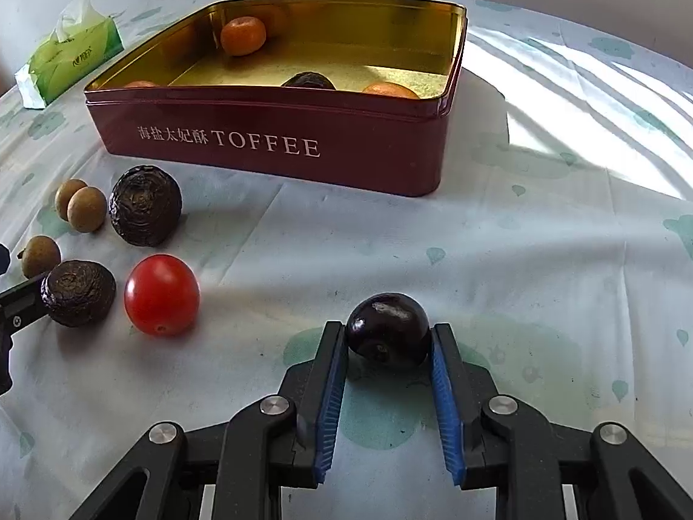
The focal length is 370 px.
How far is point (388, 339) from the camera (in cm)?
11.0
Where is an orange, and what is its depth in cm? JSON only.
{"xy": [242, 34], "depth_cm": 27.1}
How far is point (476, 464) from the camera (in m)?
0.064
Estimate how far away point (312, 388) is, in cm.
8.5
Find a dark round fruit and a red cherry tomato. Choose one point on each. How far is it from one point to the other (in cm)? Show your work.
Dark round fruit: pixel (387, 330), depth: about 11.0 cm
Red cherry tomato: pixel (162, 294), depth: about 11.2 cm
Difference across the image: about 7.9 cm
Depth difference = 11.2 - 11.0 = 0.2 cm
Straight-line distance = sqrt(difference across the image^2 + depth difference^2) = sqrt(7.9^2 + 0.2^2) = 7.9 cm
